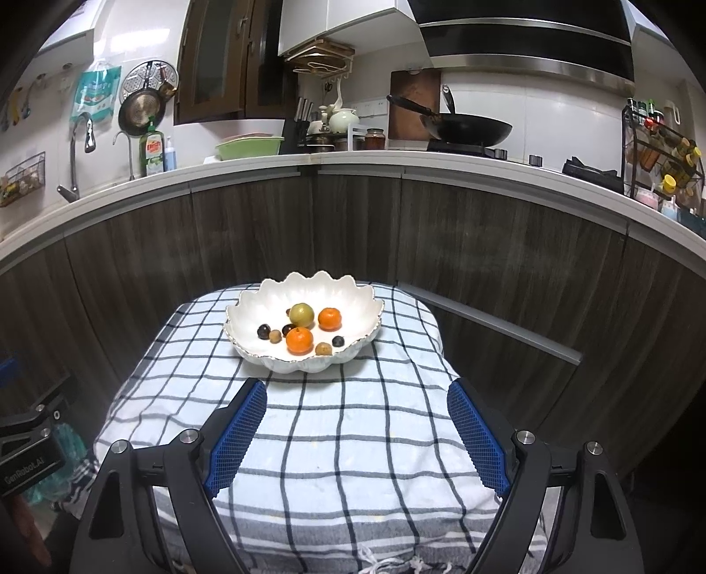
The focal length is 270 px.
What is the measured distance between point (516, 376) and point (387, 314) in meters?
0.421

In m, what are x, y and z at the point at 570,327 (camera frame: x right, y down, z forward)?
(0.504, 0.055, 0.496)

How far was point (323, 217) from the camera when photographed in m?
0.929

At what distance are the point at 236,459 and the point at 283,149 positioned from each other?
1.357 m

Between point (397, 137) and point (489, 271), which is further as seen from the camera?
point (397, 137)

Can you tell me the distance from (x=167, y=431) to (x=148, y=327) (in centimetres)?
50.3

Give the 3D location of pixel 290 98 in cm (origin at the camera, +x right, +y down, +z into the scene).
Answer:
(-39.2, -120.5, 122.2)

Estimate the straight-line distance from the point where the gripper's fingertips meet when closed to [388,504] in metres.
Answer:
0.199

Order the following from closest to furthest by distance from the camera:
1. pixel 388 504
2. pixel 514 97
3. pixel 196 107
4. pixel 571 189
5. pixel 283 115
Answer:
pixel 388 504
pixel 571 189
pixel 514 97
pixel 196 107
pixel 283 115

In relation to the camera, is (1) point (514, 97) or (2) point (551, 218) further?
(1) point (514, 97)

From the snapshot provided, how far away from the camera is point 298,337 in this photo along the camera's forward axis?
17.10 inches

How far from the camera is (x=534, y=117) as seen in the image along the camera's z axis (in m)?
0.701

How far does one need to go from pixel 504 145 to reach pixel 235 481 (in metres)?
1.276

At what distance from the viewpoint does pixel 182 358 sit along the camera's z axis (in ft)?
1.372

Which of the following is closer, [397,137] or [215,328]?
[215,328]

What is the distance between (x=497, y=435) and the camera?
7.2 centimetres

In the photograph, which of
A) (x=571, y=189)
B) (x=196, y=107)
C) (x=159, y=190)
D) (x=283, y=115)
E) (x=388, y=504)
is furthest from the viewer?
(x=283, y=115)

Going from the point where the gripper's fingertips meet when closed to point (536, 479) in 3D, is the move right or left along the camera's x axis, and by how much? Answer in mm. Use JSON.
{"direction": "right", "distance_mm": 49}

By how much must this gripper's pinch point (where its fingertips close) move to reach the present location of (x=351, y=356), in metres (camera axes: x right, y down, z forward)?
(-0.009, 0.040, 0.266)

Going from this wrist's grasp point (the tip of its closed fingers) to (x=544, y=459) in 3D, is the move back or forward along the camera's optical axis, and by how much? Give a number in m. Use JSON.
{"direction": "back", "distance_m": 0.072}

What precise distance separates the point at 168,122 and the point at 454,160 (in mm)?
1184

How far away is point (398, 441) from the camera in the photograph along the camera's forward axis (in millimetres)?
301

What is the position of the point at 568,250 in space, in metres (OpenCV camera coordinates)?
(0.454, -0.116, 0.447)

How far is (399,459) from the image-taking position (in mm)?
277

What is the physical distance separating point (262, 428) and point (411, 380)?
0.223m

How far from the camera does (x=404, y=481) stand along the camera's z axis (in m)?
0.249

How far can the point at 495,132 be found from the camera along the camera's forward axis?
0.630 m
